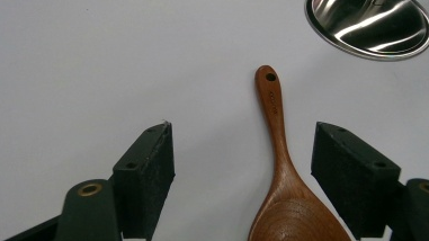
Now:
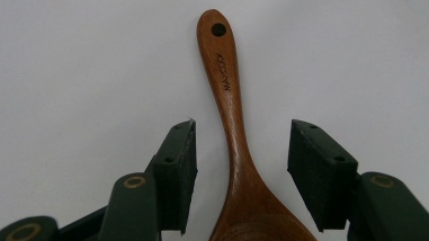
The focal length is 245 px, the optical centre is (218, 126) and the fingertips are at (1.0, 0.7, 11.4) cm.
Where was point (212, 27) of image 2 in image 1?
[266, 75]
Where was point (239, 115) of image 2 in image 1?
[283, 131]
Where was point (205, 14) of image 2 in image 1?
[261, 67]
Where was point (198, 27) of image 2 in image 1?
[257, 74]
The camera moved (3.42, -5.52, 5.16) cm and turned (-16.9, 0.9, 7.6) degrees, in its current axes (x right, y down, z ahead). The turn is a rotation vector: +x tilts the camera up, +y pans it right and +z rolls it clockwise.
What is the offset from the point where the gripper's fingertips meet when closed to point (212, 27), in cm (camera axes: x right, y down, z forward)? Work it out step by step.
Match in image 1: (266, 75)
Lens distortion: small
Corrected for the turn = (266, 75) rotated by (16.9, -0.9, -7.6) degrees = (254, -14)
Disparity in x = 254 - 212 = 42 px
Pixels from centre = 254 - 218 = 36 px
Depth = (focal length × move right - pixels from centre × move ahead) / disparity = (245 × 3.42 - 36 × 5.16) / 42 = (837.9 - 185.76) / 42 = 652.14 / 42 = 15.5 cm
Right of the camera = (x - centre x) × depth / focal length = (212 - 218) × 15.5 / 245 = -0.4 cm
Down from the camera = (y - centre y) × depth / focal length = (27 - 126) × 15.5 / 245 = -6.3 cm
From the fingertips = (right, down, depth) - fingertips = (-0.4, -6.3, 15.5) - (1.0, 0.7, 11.4) = (-1.4, -7.0, 4.1) cm
Between the fingers? no
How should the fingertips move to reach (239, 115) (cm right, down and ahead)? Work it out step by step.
Match in image 1: (283, 131)
Lens distortion: small
Corrected for the turn = (283, 131) rotated by (16.9, -0.9, -7.6) degrees = (277, 48)
Disparity in y = 48 - 115 = -67 px
Pixels from centre = 48 - 126 = -78 px
Depth = (focal length × move down - pixels from centre × move ahead) / disparity = (245 × (-5.52) - (-78) × 5.16) / (-67) = (-1352.4 - (-402.48)) / (-67) = -949.92 / (-67) = 14.2 cm
Right of the camera = (x - centre x) × depth / focal length = (239 - 218) × 14.2 / 245 = 1.2 cm
Down from the camera = (y - centre y) × depth / focal length = (115 - 126) × 14.2 / 245 = -0.6 cm
From the fingertips = (right, down, depth) - fingertips = (1.2, -0.6, 14.2) - (1.0, 0.7, 11.4) = (0.2, -1.3, 2.8) cm
Between the fingers? no
